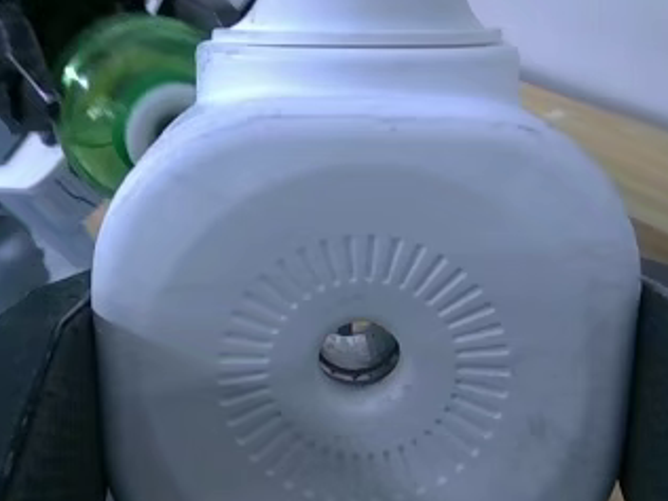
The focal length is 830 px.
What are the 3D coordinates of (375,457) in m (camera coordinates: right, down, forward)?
(0.004, 0.022, 0.088)

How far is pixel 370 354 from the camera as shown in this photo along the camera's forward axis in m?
0.091

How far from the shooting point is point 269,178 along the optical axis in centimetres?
7.9

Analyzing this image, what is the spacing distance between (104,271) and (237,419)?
21 millimetres

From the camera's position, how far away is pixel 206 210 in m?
0.080

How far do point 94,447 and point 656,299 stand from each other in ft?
0.195

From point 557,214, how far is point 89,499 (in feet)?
0.179

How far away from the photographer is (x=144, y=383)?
0.084 m

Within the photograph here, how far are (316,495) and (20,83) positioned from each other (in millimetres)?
161

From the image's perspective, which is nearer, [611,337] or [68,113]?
[611,337]

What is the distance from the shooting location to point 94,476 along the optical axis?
85 mm

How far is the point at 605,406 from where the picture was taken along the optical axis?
0.088m

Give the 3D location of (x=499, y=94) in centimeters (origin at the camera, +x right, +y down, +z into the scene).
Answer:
(1.7, -1.6, 8.7)

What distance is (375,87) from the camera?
0.276 ft

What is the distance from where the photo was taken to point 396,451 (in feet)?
0.288

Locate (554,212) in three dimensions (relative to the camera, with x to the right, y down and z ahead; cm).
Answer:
(2.2, -0.4, 8.2)

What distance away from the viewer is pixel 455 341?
0.085 metres

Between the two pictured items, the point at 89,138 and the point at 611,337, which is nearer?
the point at 611,337

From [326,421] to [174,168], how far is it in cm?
3.1

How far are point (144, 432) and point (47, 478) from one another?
17 millimetres
